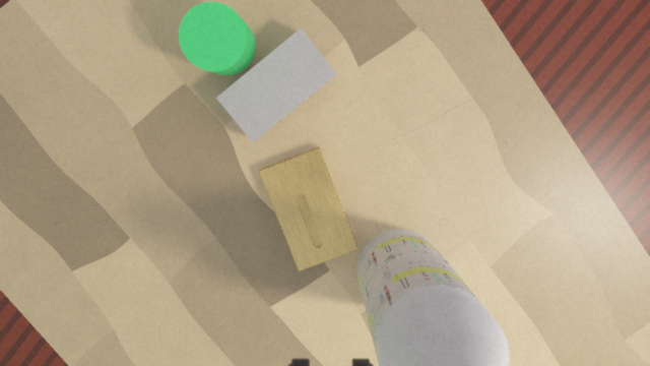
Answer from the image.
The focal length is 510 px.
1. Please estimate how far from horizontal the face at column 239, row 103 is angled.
0 deg
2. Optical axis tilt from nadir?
9 deg
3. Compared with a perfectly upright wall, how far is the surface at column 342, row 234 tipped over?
90 deg
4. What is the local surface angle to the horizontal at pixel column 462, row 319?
64 deg
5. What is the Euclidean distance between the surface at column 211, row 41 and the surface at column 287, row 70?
2 in
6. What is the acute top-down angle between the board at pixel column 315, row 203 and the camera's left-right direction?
69 deg
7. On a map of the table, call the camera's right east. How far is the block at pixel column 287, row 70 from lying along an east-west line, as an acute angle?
38 deg
